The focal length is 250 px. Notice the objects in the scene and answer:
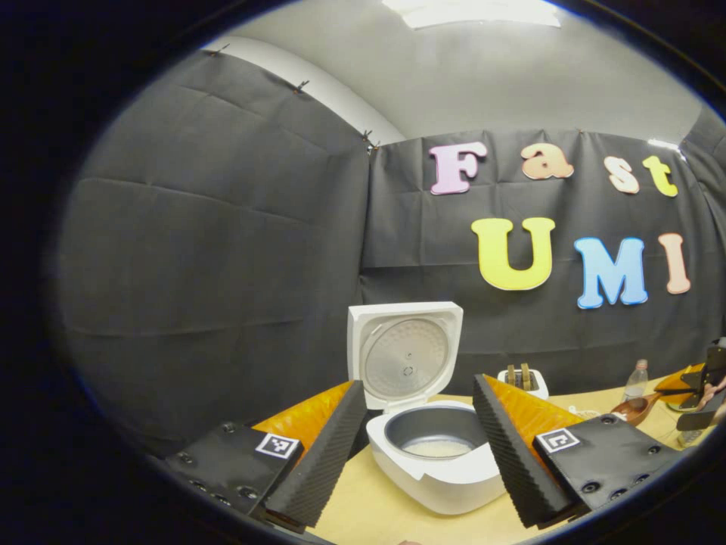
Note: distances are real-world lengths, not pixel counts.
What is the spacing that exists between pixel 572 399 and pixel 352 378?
762mm

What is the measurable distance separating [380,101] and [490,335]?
285.8 cm

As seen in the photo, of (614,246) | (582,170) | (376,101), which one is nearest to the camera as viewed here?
(614,246)

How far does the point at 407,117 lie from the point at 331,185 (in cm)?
219.8

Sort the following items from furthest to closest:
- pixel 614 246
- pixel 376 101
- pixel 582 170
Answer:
pixel 376 101 → pixel 582 170 → pixel 614 246

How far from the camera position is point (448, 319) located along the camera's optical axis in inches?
18.54

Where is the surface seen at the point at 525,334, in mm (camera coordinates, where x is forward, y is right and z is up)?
(718, 592, -268)

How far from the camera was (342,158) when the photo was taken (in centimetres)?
112.6

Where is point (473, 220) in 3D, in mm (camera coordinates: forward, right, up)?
(918, 454, 253)

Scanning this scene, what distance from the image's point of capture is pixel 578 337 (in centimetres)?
59.5

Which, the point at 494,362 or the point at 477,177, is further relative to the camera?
the point at 477,177

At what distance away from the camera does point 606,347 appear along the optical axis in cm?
51.2

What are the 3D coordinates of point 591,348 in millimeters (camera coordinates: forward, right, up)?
(552, 824, -331)

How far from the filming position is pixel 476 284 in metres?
0.858

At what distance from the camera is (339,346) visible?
39.15 inches

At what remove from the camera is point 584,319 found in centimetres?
59.3

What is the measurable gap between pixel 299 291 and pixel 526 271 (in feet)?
2.821

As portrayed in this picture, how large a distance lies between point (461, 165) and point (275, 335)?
1.164m

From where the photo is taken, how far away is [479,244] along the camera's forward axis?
87.8 centimetres

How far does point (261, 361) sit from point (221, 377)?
161mm

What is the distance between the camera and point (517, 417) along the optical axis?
75 millimetres

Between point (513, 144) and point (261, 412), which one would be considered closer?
point (261, 412)

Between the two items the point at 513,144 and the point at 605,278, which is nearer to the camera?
the point at 605,278
